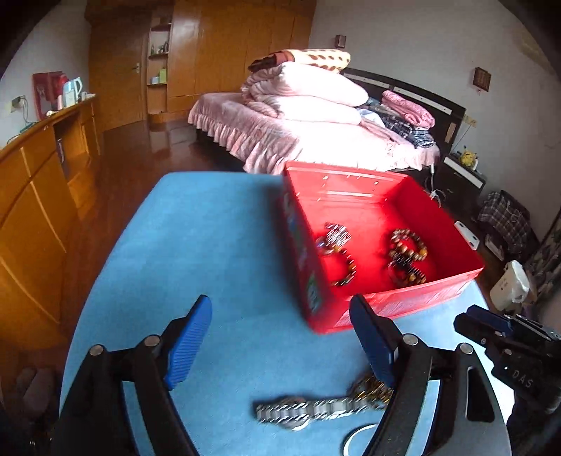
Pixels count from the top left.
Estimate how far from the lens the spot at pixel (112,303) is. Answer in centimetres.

17.3

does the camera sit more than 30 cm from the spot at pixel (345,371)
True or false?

False.

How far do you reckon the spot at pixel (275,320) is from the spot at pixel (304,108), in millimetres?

1064

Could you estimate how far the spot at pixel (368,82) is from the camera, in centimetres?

211.5

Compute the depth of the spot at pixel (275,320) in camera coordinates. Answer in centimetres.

19.7

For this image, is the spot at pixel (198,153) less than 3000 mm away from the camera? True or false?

True.

